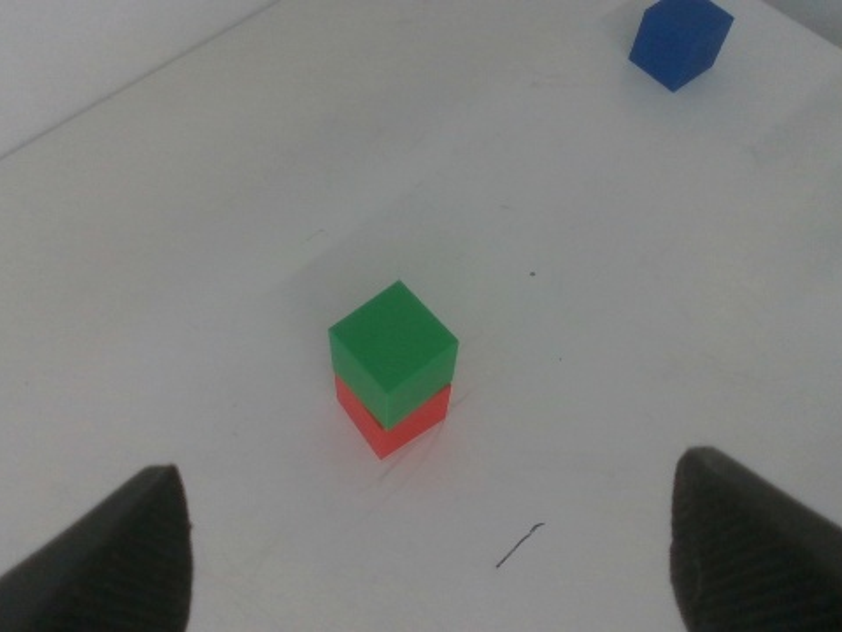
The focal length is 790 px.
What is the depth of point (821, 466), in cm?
49.3
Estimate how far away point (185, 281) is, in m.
0.576
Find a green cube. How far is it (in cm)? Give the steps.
Location: (395, 343)
Edges: (358, 307), (429, 399)
Size in pixels = √((429 − 358)² + (399 − 307)²) = 116 px
Actual size ≈ 6.5 cm
Distance from the camera = focal length × actual size ÷ size in pixels = 790 × 6.5 ÷ 116 = 44.3 cm
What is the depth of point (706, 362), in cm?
53.0
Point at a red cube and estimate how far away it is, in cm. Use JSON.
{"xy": [413, 425], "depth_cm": 47.5}
